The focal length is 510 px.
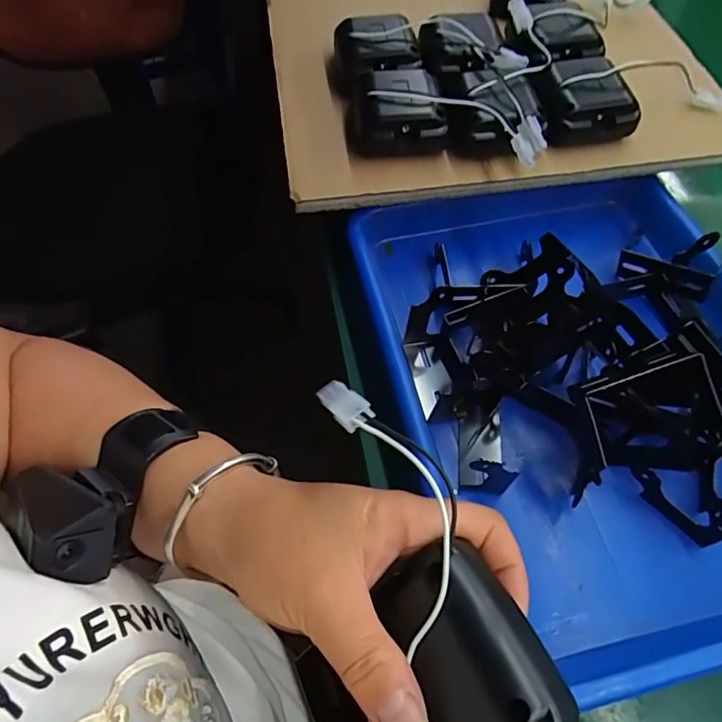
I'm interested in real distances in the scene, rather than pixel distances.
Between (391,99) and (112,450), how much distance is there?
28.7 cm

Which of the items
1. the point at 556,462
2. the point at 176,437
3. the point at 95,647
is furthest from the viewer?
the point at 556,462

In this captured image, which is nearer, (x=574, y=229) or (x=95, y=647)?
(x=95, y=647)

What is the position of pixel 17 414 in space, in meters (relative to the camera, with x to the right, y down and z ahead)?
(-0.174, 0.027, 0.261)

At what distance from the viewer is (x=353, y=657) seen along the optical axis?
16.9 cm

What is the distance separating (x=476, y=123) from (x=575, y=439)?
0.224 m

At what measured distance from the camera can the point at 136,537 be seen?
0.797 ft

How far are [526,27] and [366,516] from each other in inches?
15.61

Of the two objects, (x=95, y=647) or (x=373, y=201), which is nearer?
(x=95, y=647)

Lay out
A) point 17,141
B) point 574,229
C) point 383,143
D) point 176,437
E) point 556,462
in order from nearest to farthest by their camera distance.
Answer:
point 176,437 → point 556,462 → point 383,143 → point 574,229 → point 17,141

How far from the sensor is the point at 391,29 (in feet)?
1.280

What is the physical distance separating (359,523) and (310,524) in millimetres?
18

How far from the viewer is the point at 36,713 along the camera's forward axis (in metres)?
0.156

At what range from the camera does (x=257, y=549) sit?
189 millimetres

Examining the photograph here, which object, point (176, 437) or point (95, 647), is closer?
point (95, 647)

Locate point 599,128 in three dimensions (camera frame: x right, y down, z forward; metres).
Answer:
(0.170, -0.166, 0.367)

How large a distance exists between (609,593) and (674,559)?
4.4 cm

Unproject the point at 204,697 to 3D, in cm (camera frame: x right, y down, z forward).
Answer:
(-6.7, 14.4, 22.0)

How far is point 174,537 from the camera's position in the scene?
22.0cm

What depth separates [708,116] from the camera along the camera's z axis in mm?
399

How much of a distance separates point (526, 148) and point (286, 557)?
11.31 inches

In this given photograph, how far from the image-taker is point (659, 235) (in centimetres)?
39.1

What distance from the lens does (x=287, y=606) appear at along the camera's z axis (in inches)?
7.11
